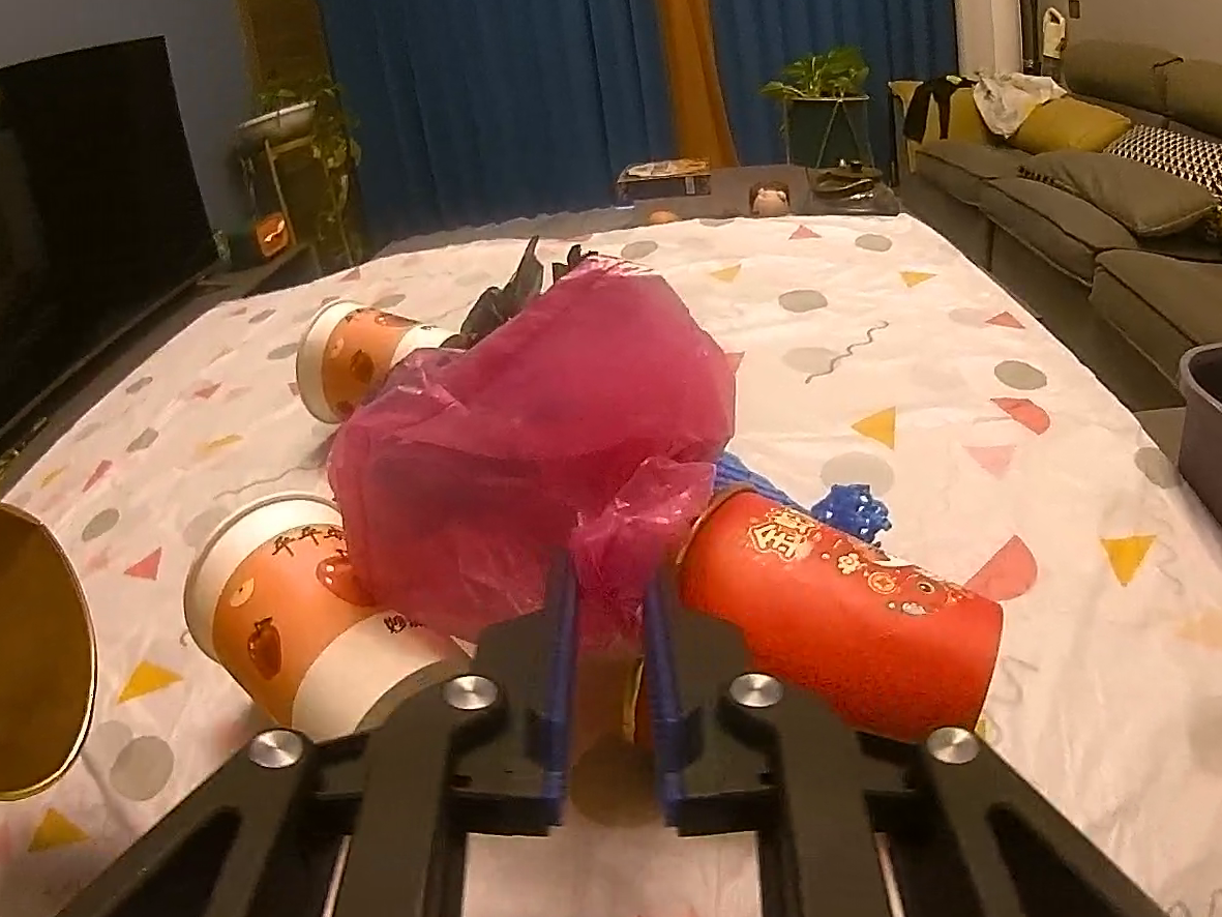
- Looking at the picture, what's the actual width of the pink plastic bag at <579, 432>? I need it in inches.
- 2.7 in.
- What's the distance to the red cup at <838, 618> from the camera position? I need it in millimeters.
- 133 mm.
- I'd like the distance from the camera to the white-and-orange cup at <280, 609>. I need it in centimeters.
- 15.2 cm.
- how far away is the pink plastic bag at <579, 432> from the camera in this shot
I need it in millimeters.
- 132 mm.
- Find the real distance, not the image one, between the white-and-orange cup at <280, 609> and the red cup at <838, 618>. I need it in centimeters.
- 14.3 cm.
